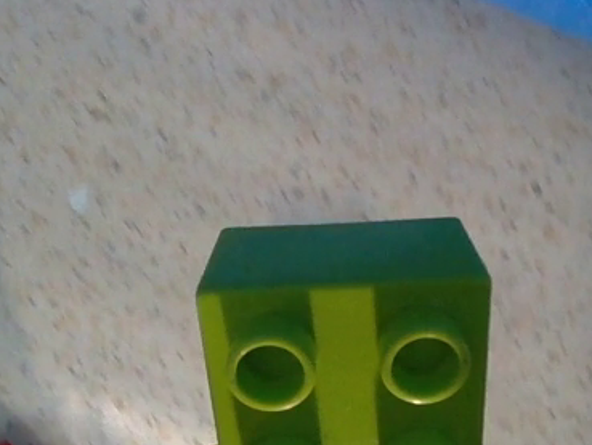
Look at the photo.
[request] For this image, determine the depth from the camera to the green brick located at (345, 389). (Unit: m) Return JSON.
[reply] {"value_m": 0.072}
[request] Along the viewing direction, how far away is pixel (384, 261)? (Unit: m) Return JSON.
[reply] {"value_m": 0.073}
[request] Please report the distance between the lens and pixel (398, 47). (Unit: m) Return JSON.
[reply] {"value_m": 0.218}
